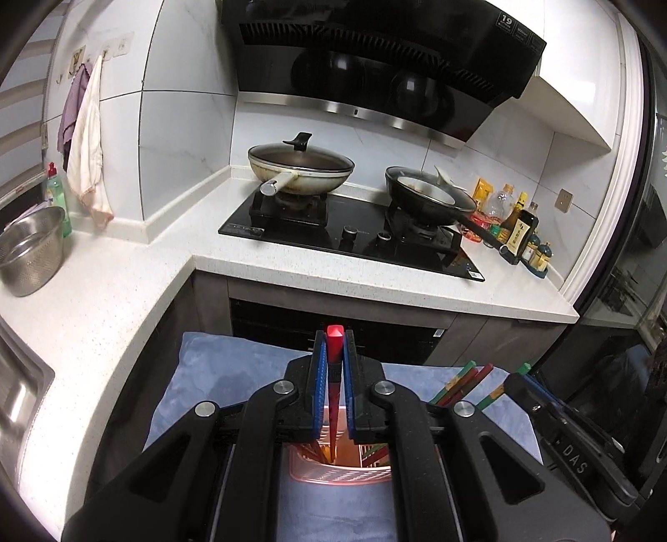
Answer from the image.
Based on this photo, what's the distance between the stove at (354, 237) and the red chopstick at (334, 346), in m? Approximately 0.564 m
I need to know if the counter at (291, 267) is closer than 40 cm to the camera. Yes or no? No
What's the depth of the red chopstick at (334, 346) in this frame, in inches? Approximately 4.4 in
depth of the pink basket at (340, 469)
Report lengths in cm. Approximately 17.6 cm
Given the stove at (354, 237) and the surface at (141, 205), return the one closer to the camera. The surface at (141, 205)
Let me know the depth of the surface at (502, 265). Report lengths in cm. Approximately 82.6 cm
